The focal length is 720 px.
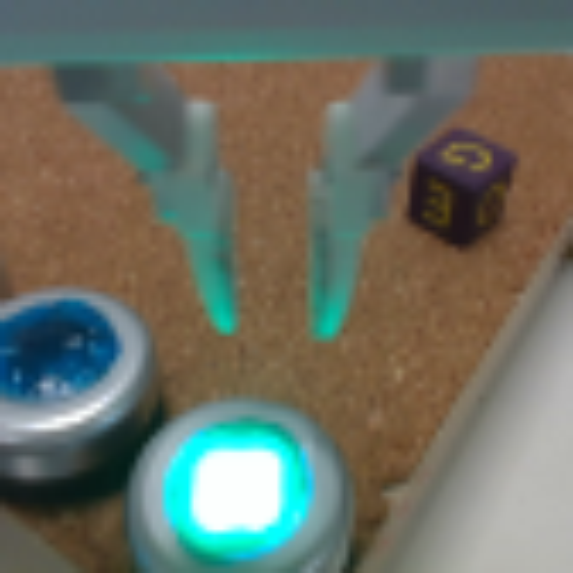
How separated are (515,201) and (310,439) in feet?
0.653

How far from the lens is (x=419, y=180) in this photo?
33.8cm

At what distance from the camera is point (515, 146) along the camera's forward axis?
0.402m

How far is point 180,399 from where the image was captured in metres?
0.282

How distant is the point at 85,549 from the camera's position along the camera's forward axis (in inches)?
9.43

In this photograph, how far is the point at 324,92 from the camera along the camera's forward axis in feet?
1.439

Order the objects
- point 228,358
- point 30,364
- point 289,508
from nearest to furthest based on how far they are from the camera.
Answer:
point 289,508, point 30,364, point 228,358

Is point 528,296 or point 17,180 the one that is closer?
point 528,296

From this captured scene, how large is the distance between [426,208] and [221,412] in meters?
0.160

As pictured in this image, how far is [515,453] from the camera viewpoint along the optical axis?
32.5cm

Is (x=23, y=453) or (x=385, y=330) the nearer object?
(x=23, y=453)

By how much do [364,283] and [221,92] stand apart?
17.7 centimetres

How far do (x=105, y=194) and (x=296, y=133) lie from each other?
0.113m

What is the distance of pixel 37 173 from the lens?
379mm

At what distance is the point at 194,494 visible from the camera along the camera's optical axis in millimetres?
213

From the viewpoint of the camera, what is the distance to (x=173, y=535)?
209mm

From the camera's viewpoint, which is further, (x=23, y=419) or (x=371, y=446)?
(x=371, y=446)

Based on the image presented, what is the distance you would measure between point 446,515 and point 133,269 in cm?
17.5

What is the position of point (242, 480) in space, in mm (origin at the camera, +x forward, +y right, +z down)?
(216, -15, 58)

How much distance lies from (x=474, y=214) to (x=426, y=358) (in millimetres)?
76

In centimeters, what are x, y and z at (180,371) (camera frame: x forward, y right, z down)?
(29.1, -4.6, 3.4)

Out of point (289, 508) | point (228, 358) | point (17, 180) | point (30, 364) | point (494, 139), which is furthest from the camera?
point (494, 139)

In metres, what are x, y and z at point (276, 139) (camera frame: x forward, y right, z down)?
(0.403, -0.010, -0.083)
